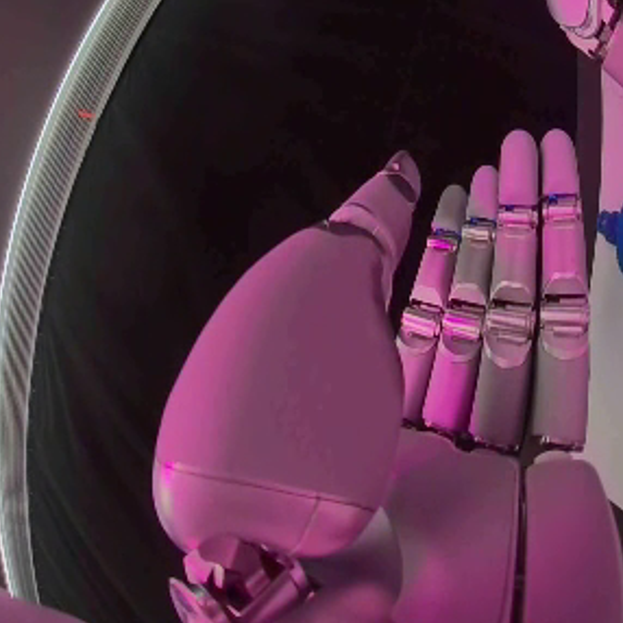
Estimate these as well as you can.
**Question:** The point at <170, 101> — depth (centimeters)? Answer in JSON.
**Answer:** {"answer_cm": 84.5}

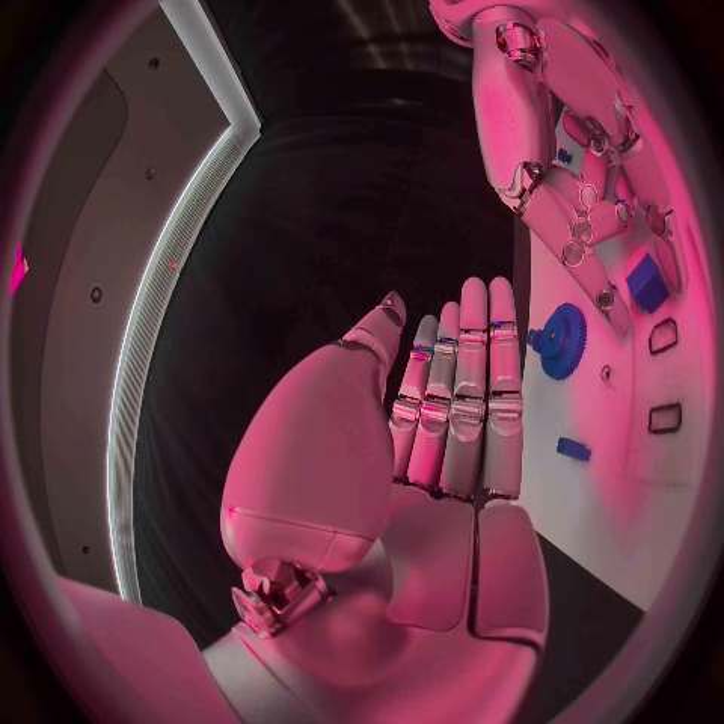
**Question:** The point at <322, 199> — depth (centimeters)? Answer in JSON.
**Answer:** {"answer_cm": 75.2}

